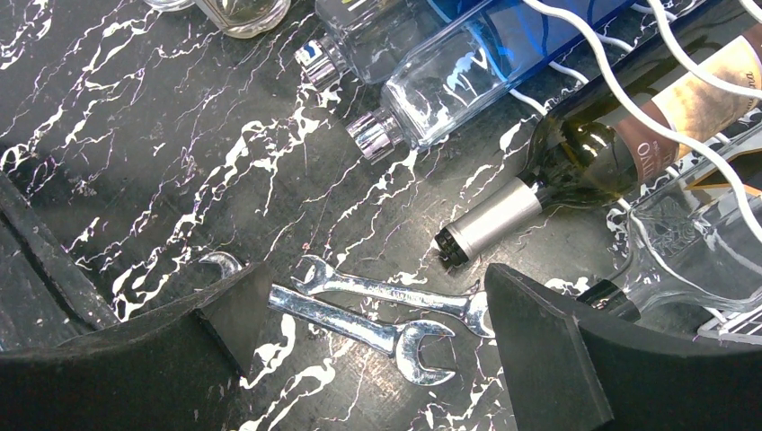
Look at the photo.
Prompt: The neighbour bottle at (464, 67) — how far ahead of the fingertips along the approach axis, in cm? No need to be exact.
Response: About 16 cm.

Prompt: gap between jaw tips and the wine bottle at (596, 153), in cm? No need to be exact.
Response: About 17 cm.

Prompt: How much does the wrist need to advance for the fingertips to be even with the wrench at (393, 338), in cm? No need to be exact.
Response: About 4 cm.

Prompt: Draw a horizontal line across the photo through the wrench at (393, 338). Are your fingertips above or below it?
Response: Above.

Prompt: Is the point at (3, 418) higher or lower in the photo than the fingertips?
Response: Lower.

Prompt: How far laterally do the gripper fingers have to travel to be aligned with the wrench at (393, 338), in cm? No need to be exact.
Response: Right: 1 cm.

